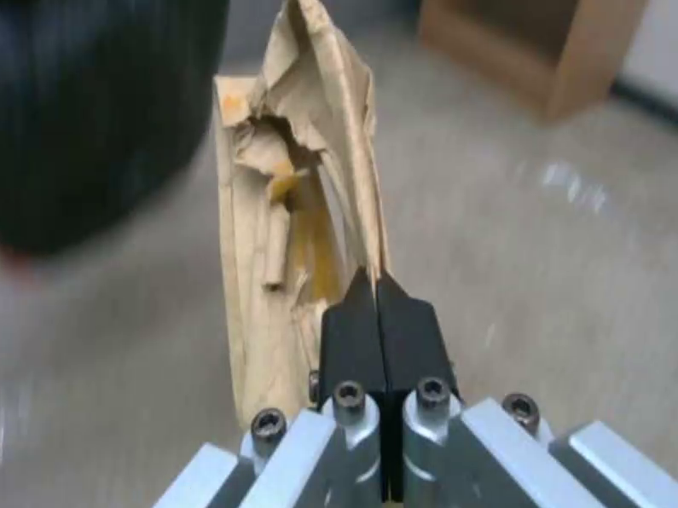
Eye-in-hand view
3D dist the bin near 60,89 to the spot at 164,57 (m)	0.05
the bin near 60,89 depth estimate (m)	0.20
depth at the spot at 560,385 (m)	0.47
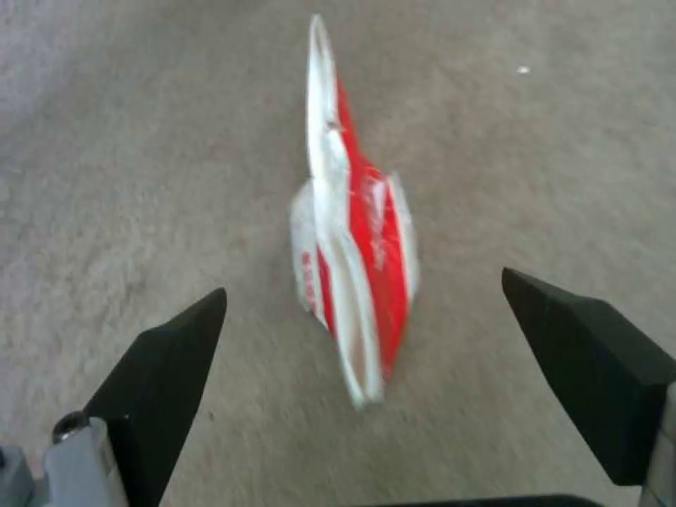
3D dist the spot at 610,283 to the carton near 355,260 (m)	0.19
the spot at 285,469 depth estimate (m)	0.20
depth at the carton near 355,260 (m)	0.17
